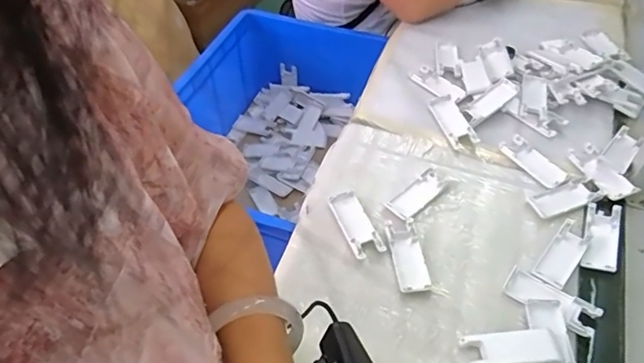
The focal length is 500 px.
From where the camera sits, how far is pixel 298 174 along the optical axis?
1051mm

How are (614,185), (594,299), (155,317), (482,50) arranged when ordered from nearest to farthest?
(155,317) < (594,299) < (614,185) < (482,50)

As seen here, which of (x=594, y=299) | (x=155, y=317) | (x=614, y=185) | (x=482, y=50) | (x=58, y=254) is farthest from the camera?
(x=482, y=50)

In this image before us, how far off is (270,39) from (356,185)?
0.56 metres

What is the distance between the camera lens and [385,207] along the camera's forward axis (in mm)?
678

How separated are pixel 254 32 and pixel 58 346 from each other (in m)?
1.00

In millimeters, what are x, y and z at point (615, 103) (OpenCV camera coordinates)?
(472, -125, 803)

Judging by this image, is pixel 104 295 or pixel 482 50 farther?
pixel 482 50

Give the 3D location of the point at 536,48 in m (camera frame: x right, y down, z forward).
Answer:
(0.379, -0.235, 0.880)

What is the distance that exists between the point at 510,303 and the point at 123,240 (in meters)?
0.50

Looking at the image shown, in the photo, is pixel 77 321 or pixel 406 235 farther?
pixel 406 235

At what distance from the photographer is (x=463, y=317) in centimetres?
58.4

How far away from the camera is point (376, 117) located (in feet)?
2.61

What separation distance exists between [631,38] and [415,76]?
41.8 cm

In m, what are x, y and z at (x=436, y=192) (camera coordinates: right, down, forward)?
(0.160, 0.015, 0.699)

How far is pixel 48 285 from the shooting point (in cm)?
20.4

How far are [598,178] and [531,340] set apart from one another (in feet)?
0.93

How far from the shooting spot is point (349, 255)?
0.64 metres

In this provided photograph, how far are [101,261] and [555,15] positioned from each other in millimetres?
1008

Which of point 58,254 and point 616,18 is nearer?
point 58,254

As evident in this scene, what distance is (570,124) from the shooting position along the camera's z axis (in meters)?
0.77

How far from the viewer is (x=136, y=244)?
0.24 m

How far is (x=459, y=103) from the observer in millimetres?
802
